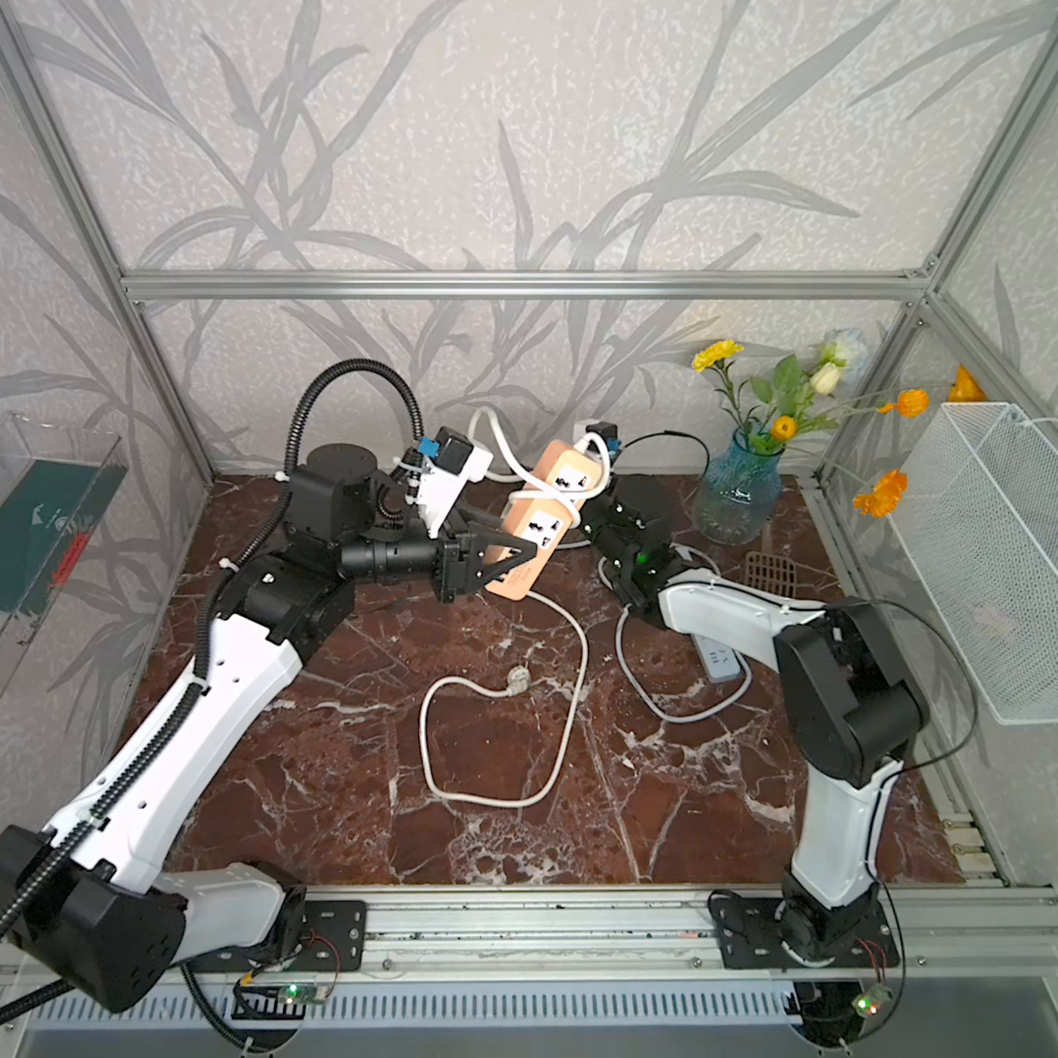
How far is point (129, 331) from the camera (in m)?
0.990
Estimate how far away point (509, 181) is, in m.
0.871
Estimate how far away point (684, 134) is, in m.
0.831
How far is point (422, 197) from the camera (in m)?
0.888
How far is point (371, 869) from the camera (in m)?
0.799
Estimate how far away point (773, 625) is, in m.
0.565
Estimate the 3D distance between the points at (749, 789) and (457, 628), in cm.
46.8
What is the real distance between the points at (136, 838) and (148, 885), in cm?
4.8
